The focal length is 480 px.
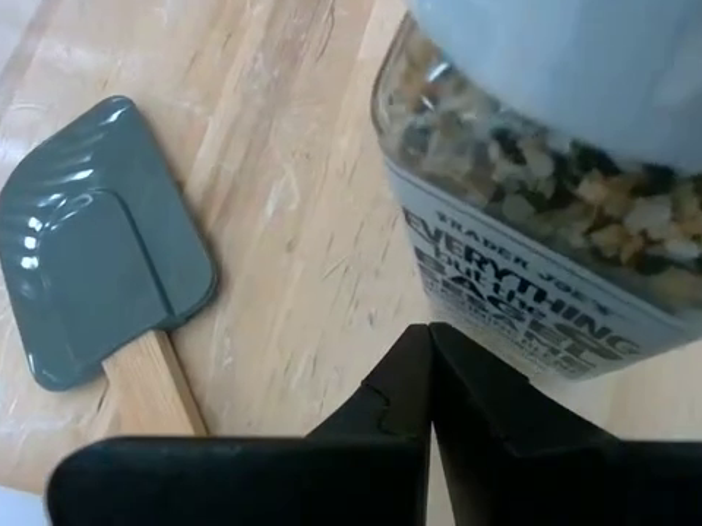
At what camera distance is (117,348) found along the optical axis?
0.464 feet

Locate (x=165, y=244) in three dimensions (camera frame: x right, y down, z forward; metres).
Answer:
(-0.056, -0.006, 0.148)

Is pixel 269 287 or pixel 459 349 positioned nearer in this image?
pixel 459 349

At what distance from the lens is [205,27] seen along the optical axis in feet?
0.590

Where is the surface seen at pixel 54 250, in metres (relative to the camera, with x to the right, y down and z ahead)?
(-0.095, -0.004, 0.157)

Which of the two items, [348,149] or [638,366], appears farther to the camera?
[348,149]

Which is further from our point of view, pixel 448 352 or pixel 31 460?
pixel 31 460

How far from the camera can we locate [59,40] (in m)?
0.197

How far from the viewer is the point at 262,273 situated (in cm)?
14.4

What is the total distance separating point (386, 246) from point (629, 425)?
77 mm

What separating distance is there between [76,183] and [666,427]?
0.188m

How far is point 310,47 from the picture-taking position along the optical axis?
16.5 centimetres

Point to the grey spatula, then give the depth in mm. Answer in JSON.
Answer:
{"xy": [98, 250], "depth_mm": 152}

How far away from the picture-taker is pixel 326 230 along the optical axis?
143mm

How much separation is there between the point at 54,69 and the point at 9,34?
35mm

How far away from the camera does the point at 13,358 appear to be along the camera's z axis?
0.157 m

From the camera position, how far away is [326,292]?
0.451 ft

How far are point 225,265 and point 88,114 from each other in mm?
81
